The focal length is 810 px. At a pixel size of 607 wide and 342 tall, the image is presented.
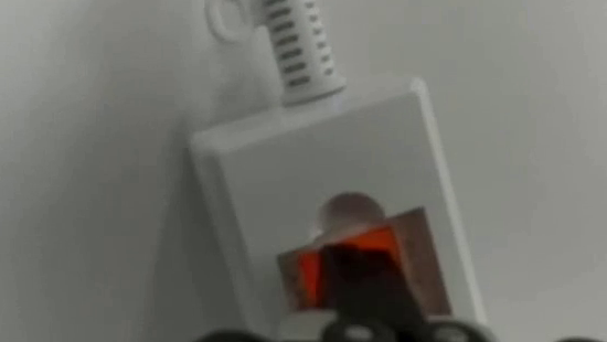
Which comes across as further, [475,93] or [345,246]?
[475,93]

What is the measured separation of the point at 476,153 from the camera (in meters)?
0.214

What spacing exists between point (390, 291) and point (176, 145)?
0.073 metres

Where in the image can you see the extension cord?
(305, 177)

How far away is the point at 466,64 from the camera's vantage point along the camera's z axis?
211mm

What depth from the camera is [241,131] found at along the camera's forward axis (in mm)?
175

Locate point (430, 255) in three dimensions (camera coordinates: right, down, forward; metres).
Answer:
(0.027, 0.019, 0.180)

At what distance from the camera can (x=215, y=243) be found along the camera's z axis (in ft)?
0.659

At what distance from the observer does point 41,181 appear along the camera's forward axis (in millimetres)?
189

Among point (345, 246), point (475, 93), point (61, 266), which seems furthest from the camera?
point (475, 93)

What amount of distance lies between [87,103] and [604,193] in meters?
0.136

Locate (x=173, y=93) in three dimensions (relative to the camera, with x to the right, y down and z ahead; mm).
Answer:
(-32, -19, 195)

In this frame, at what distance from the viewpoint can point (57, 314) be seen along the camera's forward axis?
0.193m

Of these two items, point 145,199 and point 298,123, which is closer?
point 298,123

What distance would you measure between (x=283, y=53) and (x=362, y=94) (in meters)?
0.019

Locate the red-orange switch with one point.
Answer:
(313, 280)

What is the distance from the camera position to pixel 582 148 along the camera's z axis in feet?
0.725

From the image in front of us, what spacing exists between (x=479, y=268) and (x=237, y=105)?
0.253ft

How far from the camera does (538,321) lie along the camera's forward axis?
223 mm
